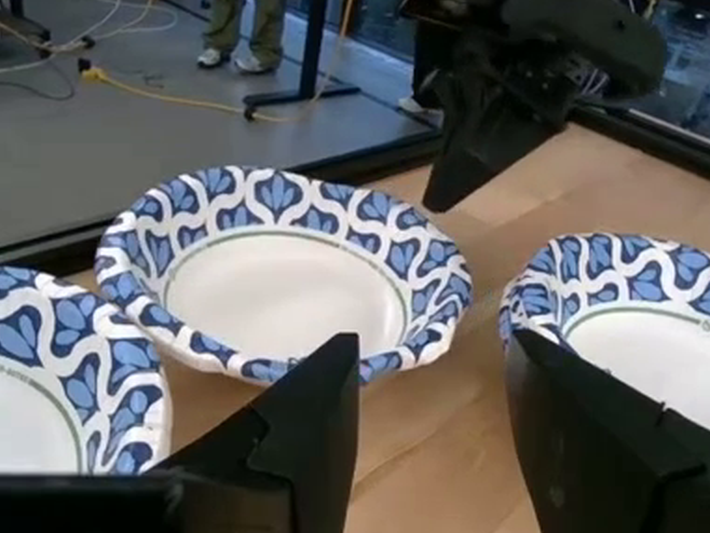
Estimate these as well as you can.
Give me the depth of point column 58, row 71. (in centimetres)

Approx. 262.0 centimetres.

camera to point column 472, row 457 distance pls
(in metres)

Approx. 0.266 metres.

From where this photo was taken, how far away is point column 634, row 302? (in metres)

Approx. 0.329 metres.

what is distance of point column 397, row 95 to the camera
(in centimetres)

Approx. 318.0 centimetres.

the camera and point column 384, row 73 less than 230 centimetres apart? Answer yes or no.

No.

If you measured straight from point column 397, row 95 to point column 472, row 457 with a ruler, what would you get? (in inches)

Approx. 121.3 inches.

